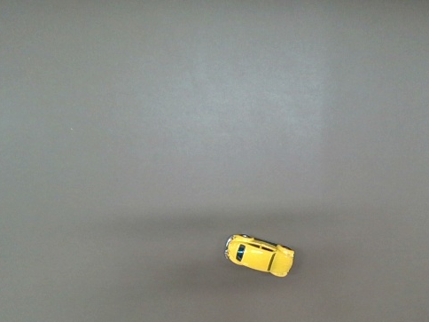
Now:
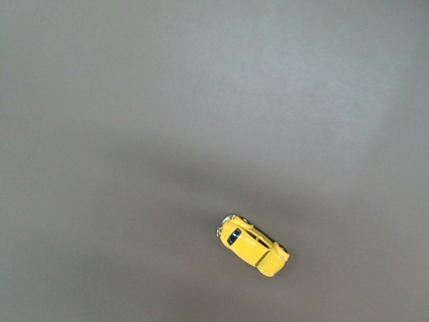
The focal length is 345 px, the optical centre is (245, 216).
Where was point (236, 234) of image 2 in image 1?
[241, 250]
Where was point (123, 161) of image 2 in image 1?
[126, 224]
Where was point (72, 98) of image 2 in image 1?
[67, 189]
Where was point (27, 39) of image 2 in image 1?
[17, 156]
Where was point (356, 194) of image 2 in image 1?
[329, 178]
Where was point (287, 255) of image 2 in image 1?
[292, 252]
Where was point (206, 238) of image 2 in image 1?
[217, 263]
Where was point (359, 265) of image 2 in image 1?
[357, 238]
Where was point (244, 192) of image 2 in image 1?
[235, 213]
